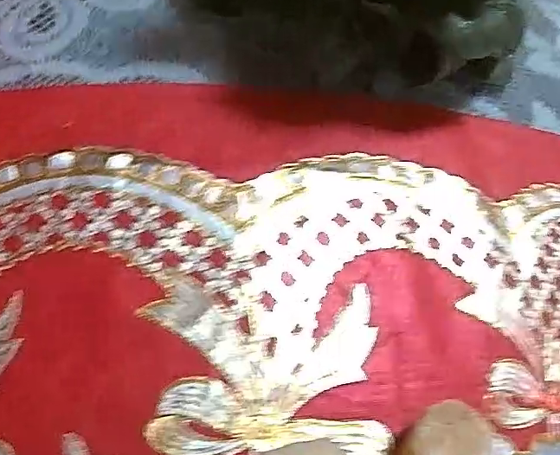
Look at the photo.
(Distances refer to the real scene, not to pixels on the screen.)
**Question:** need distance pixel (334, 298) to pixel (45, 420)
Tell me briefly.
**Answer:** Around 9.5 cm.

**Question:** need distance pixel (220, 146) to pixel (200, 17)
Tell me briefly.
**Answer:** Around 9.0 cm.

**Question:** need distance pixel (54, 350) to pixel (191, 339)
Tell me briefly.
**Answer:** Around 4.0 cm.

